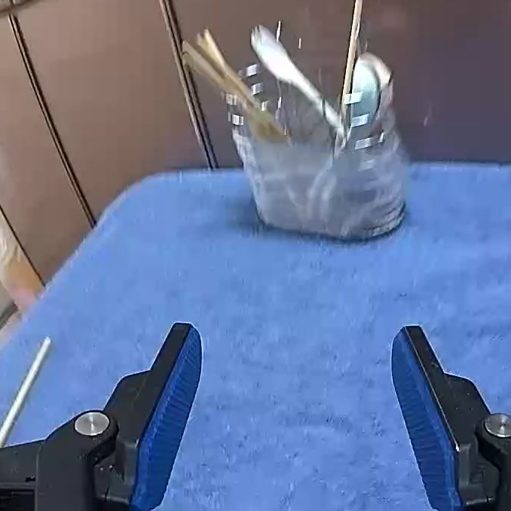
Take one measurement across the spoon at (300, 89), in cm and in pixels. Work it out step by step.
True span ≈ 11.0 cm
Edge pixels: (251, 30), (343, 139)
Span in pixels = √((343 − 251)² + (139 − 30)²) = 143 px
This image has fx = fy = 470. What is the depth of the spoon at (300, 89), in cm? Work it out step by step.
Depth = focal length × true span ÷ span in pixels = 470 × 11.0 ÷ 143 = 36.2 cm
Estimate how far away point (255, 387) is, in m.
0.293
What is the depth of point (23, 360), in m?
0.341
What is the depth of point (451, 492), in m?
0.064
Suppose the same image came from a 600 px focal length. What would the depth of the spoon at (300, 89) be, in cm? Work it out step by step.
Depth = focal length × true span ÷ span in pixels = 600 × 11.0 ÷ 143 = 46.2 cm
